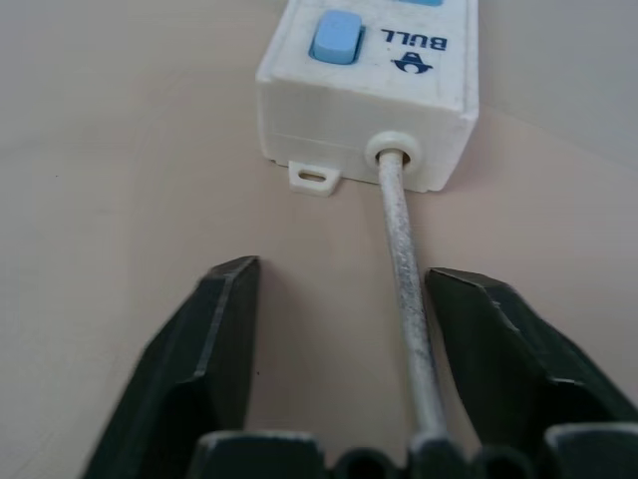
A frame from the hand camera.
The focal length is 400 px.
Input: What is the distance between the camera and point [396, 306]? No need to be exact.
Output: 11 cm
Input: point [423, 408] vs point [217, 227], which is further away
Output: Point [217, 227]
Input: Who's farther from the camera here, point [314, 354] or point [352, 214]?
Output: Point [352, 214]
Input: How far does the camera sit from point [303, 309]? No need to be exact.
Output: 10 cm
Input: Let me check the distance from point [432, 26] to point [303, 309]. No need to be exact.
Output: 9 cm
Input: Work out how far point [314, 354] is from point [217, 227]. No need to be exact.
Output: 5 cm
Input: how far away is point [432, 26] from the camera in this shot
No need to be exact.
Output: 12 cm
